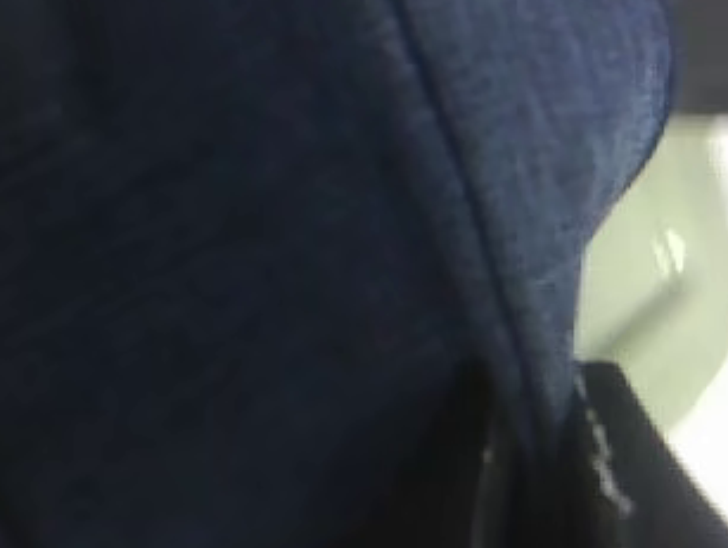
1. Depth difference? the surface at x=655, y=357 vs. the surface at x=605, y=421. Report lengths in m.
About 0.306 m
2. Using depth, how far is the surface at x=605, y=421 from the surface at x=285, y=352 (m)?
About 0.030 m
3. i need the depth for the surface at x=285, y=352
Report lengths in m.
About 0.110 m
